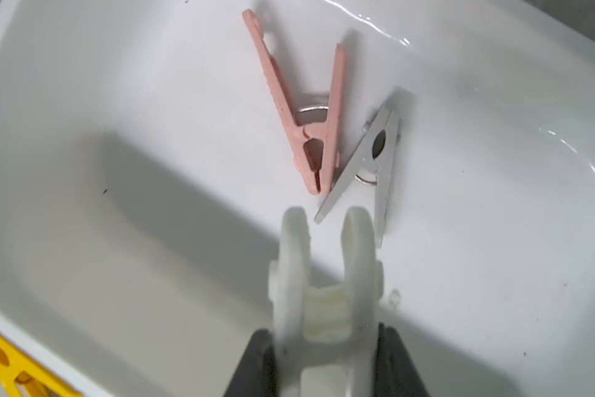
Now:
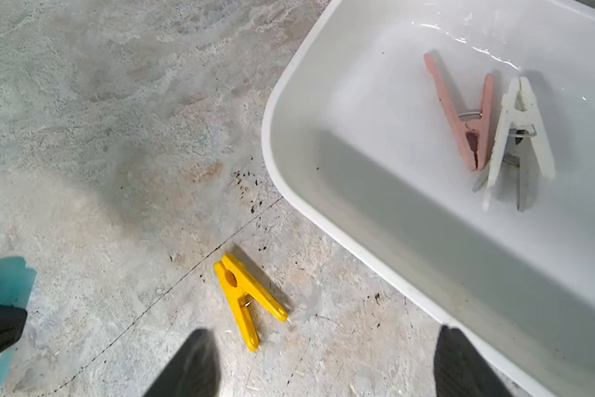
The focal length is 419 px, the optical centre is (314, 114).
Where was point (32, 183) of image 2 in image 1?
out of view
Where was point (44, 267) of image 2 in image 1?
out of view
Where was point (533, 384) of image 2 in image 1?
out of view
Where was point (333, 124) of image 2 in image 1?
[121, 123]
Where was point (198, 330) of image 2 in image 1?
out of view
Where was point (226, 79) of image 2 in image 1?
out of view
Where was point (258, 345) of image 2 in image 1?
out of view
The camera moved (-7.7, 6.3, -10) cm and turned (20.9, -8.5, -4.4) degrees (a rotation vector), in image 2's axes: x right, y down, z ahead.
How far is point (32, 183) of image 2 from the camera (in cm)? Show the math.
Same point in image 1: out of view, so can't triangulate
Depth by eye ~ 33.6 cm
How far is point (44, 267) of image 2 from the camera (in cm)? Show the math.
Same point in image 1: out of view, so can't triangulate
Depth by eye ~ 31.1 cm
